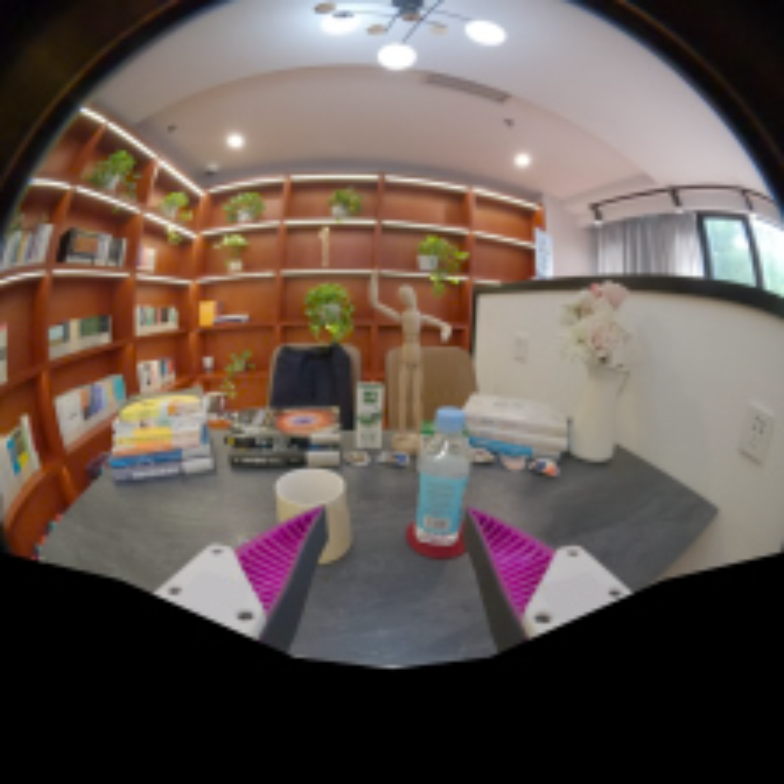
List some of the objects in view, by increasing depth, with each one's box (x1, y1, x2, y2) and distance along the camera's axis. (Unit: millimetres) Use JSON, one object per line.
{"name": "clear plastic water bottle", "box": [416, 406, 472, 546], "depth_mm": 308}
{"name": "red round coaster", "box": [406, 522, 466, 560], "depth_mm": 321}
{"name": "beige ceramic mug", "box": [276, 469, 354, 564], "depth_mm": 347}
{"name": "pink white flower bouquet", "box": [560, 280, 630, 368], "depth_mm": 477}
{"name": "white flower vase", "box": [570, 364, 626, 462], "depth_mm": 531}
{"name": "green white carton", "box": [354, 382, 385, 448], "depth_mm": 597}
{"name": "wooden mannequin figure", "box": [371, 273, 452, 455], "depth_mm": 602}
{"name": "book", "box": [462, 392, 567, 438], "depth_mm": 626}
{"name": "dark blue jacket", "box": [270, 343, 354, 430], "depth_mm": 1173}
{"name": "beige chair", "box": [385, 346, 476, 430], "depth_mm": 1286}
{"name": "green potted plant", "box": [224, 192, 266, 224], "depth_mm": 1966}
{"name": "green potted plant", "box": [214, 234, 248, 273], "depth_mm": 2053}
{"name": "green potted plant", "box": [329, 189, 360, 217], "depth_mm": 2114}
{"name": "green potted plant", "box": [304, 284, 354, 343], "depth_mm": 2303}
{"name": "green potted plant", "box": [416, 234, 469, 298], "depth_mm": 2303}
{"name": "green potted plant", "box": [220, 350, 256, 399], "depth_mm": 2414}

